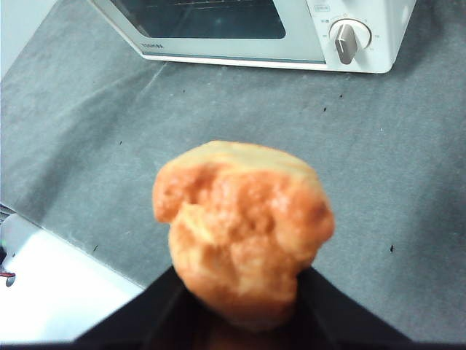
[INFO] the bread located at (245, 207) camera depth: 7.9 cm
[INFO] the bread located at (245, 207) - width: 4.5 cm
